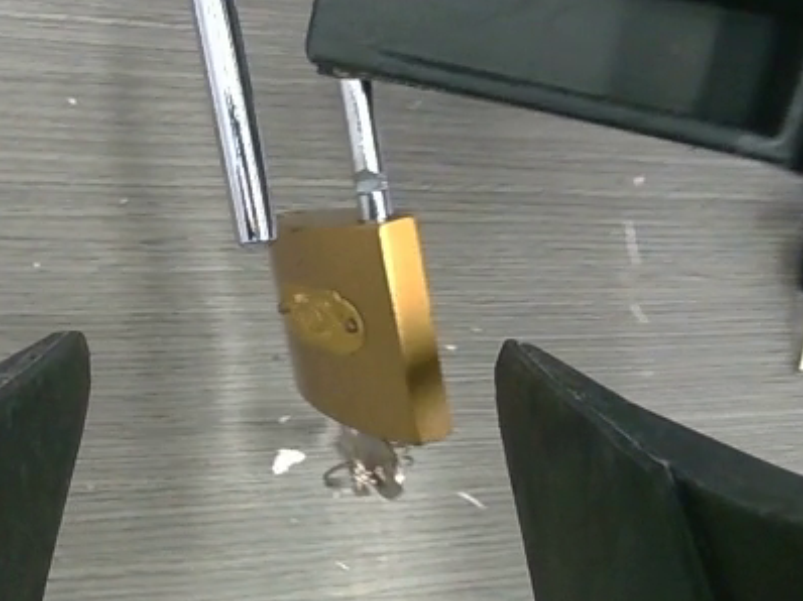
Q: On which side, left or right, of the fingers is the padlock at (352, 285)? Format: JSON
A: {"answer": "right"}
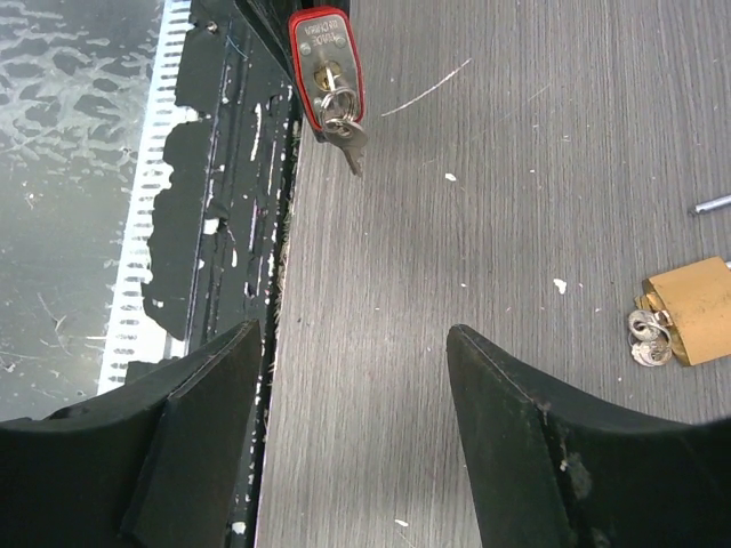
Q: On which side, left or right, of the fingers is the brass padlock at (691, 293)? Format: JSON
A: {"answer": "right"}
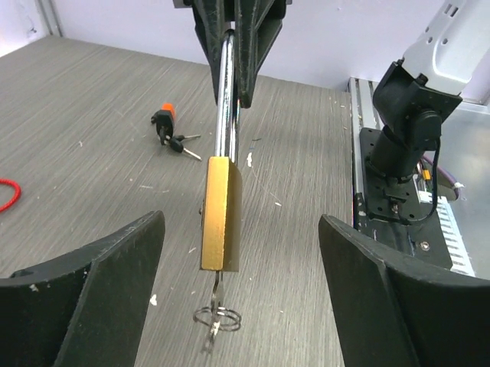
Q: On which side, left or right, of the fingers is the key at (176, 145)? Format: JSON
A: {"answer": "left"}
